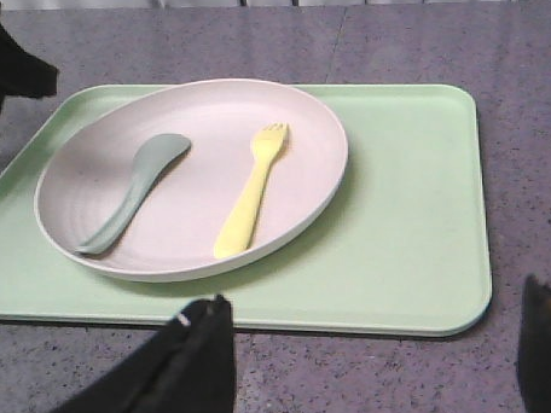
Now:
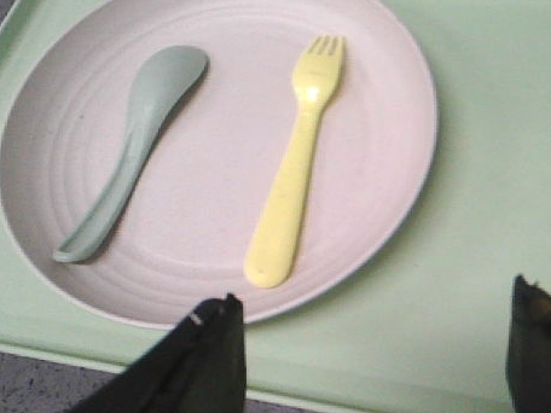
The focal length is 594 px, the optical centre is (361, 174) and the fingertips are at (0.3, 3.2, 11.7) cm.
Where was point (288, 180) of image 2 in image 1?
[246, 201]
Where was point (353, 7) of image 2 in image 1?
[295, 104]
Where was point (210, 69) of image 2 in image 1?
[192, 146]
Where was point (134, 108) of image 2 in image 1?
[136, 169]
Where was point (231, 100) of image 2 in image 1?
[207, 162]
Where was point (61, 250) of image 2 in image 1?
[81, 246]
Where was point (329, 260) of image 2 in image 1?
[273, 239]
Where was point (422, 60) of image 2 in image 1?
[341, 129]
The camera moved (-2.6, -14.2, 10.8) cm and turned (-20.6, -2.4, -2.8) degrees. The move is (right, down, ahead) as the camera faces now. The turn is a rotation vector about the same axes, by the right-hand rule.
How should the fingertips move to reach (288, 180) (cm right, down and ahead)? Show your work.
In image 1: (246, 201)
Lens distortion: small
With the camera's turn undone = (246, 201) rotated by (20.6, 2.4, 2.8) degrees = (271, -24)
Shift in y = -24 - 180 = -204 px
Pixels from centre = -24 - 174 = -198 px
Depth = (focal length · move down - pixels from centre · move ahead) / shift = (594 · (-14.2) - (-198) · 10.8) / (-204) = (-8434.8 - (-2138.4)) / (-204) = -6296.4 / (-204) = 30.9 cm
Right of the camera = (x - centre x) · depth / focal length = (288 - 361) · 30.9 / 594 = -3.8 cm
Down from the camera = (y - centre y) · depth / focal length = (180 - 174) · 30.9 / 594 = 0.3 cm
Offset = (right, down, depth) - fingertips = (-3.8, 0.3, 30.9) - (0.3, 3.2, 11.7) = (-4.1, -2.9, 19.2) cm
If I closed now, would that point be between the fingertips? no
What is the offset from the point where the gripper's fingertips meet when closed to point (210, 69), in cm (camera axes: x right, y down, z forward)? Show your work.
In image 1: (192, 146)
Lens distortion: small
With the camera's turn undone = (192, 146) rotated by (20.6, 2.4, 2.8) degrees = (212, -89)
Shift in y = -89 - 69 = -158 px
Pixels from centre = -89 - 174 = -263 px
Depth = (focal length · move down - pixels from centre · move ahead) / shift = (594 · (-14.2) - (-263) · 10.8) / (-158) = (-8434.8 - (-2840.4)) / (-158) = -5594.4 / (-158) = 35.4 cm
Right of the camera = (x - centre x) · depth / focal length = (210 - 361) · 35.4 / 594 = -9.0 cm
Down from the camera = (y - centre y) · depth / focal length = (69 - 174) · 35.4 / 594 = -6.3 cm
Offset = (right, down, depth) - fingertips = (-9.0, -6.3, 35.4) - (0.3, 3.2, 11.7) = (-9.3, -9.5, 23.7) cm
If I closed now, would that point be between the fingertips? no
